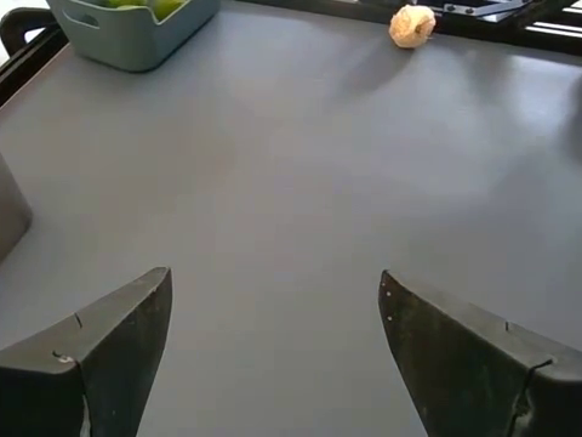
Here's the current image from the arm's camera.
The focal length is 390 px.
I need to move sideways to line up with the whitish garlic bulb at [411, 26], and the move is 17 cm to the right.
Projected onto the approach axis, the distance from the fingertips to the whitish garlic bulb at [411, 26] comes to 37 cm.
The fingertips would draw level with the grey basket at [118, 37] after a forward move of 34 cm.
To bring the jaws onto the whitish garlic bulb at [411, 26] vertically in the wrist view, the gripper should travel 11 cm up.
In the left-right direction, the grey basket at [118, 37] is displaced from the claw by 13 cm to the left.
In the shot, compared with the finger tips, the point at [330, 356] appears lower.
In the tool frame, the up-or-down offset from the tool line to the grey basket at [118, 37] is 10 cm up.
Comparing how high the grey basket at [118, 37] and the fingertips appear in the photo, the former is higher.
